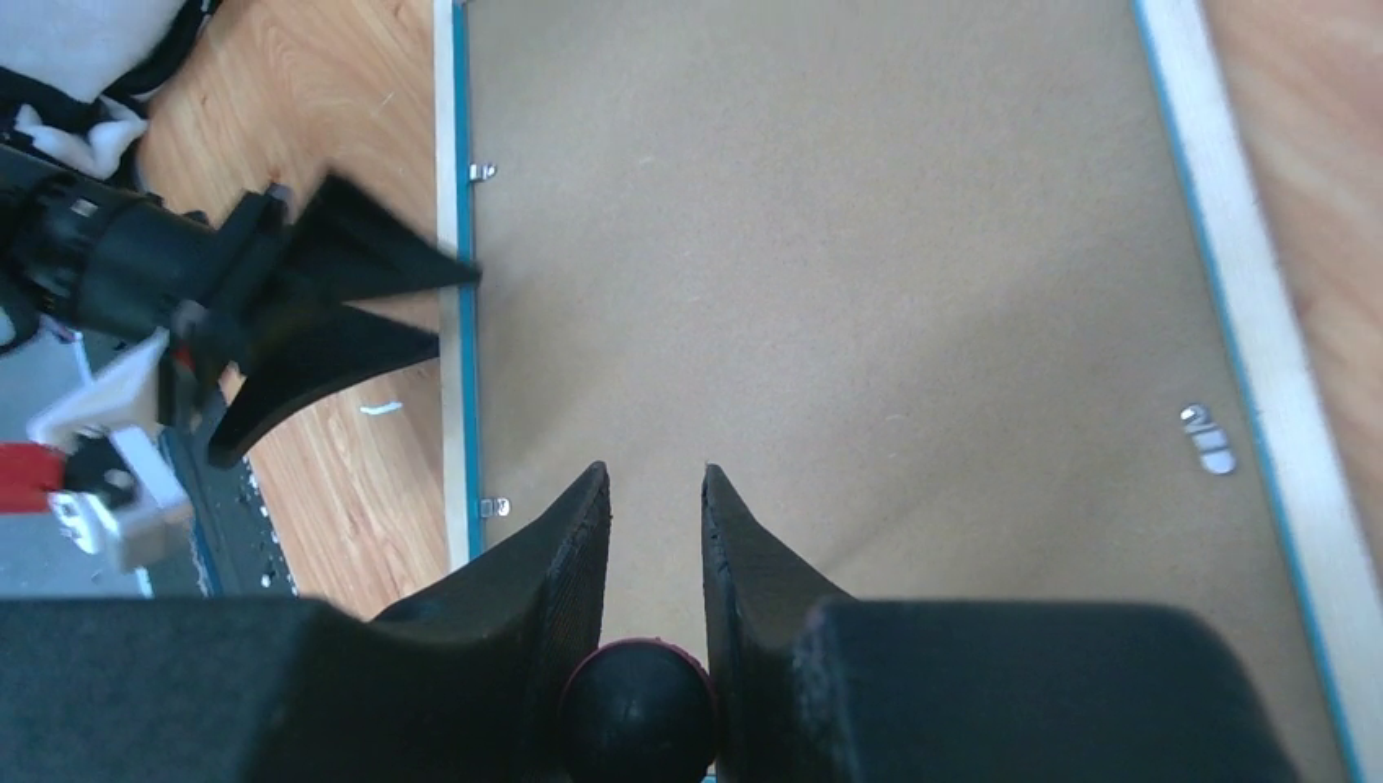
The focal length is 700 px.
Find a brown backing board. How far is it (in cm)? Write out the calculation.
Location: (837, 245)
Opposite edges: (481, 389), (1235, 389)
Size in the image = 1235 - 481 = 754 px
True size ≈ 30.8 cm
Depth = focal length · true size / size in the image = 700 · 30.8 / 754 = 28.6 cm
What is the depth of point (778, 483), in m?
0.28
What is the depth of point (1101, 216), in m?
0.24
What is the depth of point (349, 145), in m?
0.45
